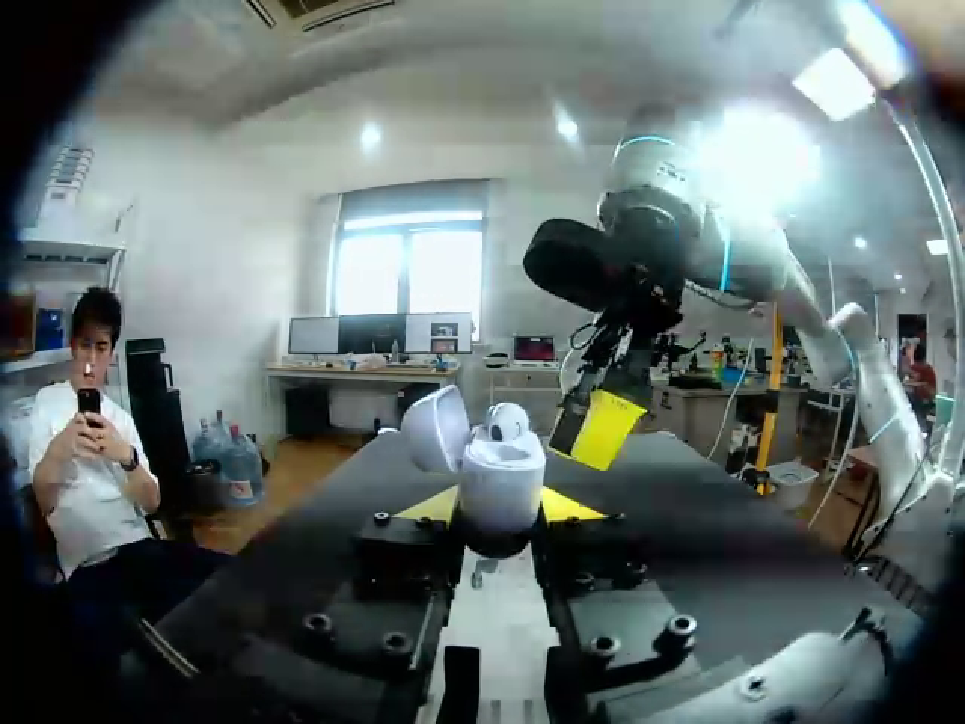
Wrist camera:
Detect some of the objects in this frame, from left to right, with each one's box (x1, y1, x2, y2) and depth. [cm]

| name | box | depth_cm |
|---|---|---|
| blue water jug | [220, 425, 262, 507] | 130.3 |
| computer monitor | [288, 317, 339, 354] | 254.6 |
| computer monitor | [338, 314, 406, 354] | 257.9 |
| computer monitor | [404, 312, 473, 354] | 260.8 |
| computer monitor | [513, 336, 556, 362] | 270.8 |
| computer monitor | [754, 347, 767, 373] | 247.6 |

